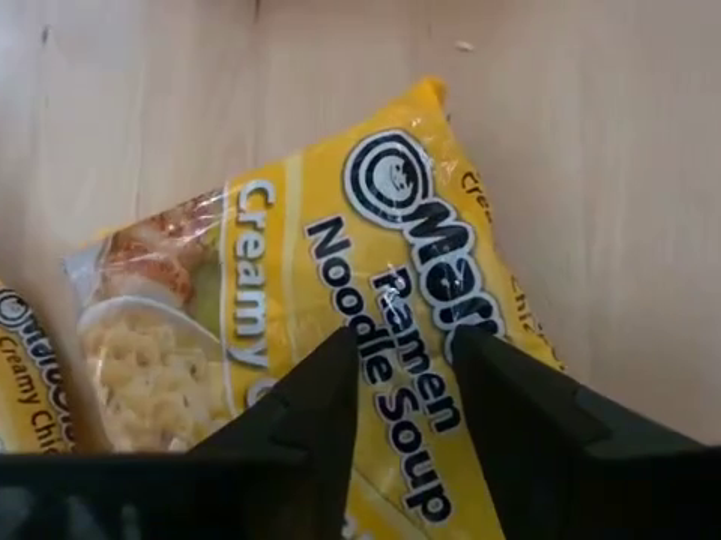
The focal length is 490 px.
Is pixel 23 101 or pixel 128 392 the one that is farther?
pixel 23 101

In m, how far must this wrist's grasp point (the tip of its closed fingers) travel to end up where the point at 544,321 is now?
0.038

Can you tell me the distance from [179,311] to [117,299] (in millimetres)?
16

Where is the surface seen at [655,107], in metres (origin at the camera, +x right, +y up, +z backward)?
(0.073, 0.040, -0.120)

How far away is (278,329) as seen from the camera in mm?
109

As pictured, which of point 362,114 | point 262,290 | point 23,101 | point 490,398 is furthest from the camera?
point 23,101

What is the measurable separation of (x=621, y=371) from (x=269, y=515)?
0.345 ft

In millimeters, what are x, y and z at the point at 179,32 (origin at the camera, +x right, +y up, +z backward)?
(-56, 73, -150)

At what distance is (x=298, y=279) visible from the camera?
4.31 inches

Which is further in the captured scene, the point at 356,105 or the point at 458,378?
the point at 356,105

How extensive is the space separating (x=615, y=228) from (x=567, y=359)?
0.113 ft

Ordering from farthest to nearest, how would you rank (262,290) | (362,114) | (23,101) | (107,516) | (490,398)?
(23,101) → (362,114) → (262,290) → (490,398) → (107,516)

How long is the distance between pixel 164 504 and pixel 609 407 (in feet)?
0.193

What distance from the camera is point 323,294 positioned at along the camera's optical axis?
108 millimetres

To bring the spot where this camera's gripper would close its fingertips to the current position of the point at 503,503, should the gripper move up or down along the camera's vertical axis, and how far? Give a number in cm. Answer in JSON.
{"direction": "down", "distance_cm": 2.1}

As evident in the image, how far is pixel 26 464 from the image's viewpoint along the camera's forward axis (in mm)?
34

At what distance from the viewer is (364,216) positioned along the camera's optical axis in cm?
10.9

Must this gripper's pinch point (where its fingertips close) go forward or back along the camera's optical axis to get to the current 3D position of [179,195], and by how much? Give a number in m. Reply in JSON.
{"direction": "forward", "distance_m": 0.037}

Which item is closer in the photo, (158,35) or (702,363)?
(702,363)

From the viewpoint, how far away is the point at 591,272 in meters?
0.121

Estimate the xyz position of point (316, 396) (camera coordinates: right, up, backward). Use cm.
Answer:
(-0.6, -1.8, -7.1)

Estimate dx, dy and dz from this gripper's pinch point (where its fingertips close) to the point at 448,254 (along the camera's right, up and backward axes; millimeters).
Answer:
(7, 22, 4)

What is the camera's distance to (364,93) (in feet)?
0.447

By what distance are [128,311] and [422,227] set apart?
7.0 cm

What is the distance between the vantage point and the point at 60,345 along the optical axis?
0.153 m

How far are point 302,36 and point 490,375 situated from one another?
110mm

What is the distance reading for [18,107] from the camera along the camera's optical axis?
16.2 cm
